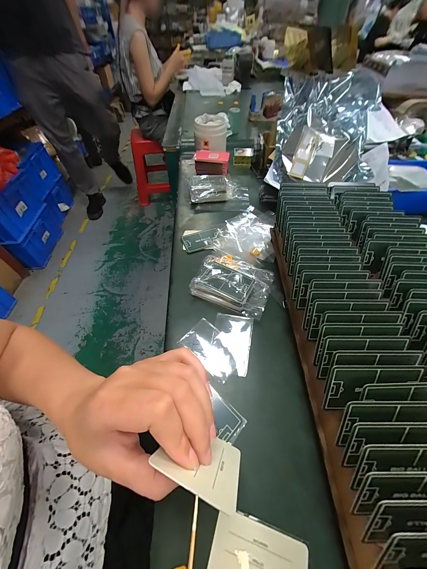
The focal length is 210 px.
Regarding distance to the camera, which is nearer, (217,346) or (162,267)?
(217,346)

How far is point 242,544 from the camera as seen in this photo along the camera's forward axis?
19.7 centimetres

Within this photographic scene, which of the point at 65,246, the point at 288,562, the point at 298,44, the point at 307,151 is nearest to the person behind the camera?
the point at 288,562

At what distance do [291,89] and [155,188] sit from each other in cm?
150.7

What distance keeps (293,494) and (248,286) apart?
0.817 feet

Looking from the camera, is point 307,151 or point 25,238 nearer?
point 307,151

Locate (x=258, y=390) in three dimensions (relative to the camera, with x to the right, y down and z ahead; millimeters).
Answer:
(59, 139, 279)

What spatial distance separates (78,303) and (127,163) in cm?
196.0

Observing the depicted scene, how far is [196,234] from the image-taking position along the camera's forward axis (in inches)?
18.09

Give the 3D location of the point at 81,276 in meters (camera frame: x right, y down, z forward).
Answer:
(-0.868, -0.054, 1.389)

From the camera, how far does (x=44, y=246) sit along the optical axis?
1443mm

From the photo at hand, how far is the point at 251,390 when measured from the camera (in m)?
0.279

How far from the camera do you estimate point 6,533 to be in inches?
6.84

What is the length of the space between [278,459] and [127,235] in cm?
161.2

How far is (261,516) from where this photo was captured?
0.209m

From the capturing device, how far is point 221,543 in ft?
0.649

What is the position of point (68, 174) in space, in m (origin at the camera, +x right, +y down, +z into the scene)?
(-1.152, -0.875, 1.685)

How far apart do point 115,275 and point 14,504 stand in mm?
1291

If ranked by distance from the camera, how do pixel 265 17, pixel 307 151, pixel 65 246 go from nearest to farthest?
pixel 307 151, pixel 65 246, pixel 265 17

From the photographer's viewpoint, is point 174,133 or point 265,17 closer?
point 174,133

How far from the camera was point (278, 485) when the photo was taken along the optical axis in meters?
0.224

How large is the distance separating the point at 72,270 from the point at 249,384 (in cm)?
152.3

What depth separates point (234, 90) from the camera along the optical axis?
3.522ft
